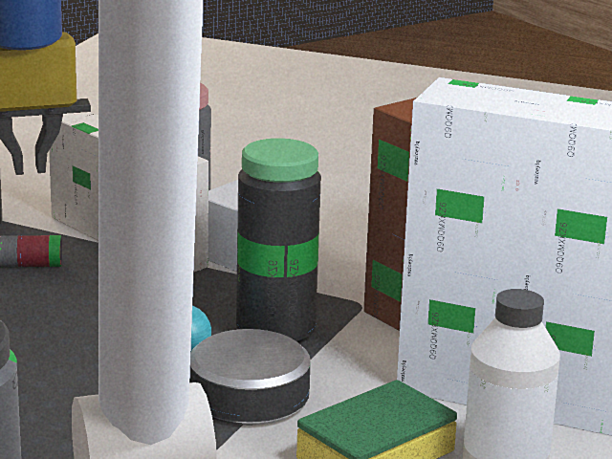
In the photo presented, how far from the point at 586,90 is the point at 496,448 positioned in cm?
86.6

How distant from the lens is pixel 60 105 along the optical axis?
116.8cm

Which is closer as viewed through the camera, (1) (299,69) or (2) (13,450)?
(2) (13,450)

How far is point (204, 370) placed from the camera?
1.074 meters

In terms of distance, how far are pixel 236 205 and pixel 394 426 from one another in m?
0.333

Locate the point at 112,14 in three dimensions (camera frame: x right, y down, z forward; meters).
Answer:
(-0.086, -0.095, 0.699)

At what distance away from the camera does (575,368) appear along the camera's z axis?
1.069 metres

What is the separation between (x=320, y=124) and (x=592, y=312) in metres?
0.653

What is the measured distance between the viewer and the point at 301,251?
1.153 meters

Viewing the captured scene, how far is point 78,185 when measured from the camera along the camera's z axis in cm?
135.7

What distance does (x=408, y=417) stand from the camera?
103.2cm

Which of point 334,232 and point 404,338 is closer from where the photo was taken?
point 404,338

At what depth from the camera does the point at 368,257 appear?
1223 millimetres

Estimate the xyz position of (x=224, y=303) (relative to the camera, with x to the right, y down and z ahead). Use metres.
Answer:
(-0.065, 0.059, 1.250)

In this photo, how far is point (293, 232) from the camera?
1.144 metres

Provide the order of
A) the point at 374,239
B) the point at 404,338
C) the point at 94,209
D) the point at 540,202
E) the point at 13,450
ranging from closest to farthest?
the point at 13,450
the point at 540,202
the point at 404,338
the point at 374,239
the point at 94,209

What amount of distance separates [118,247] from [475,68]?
13.537 feet
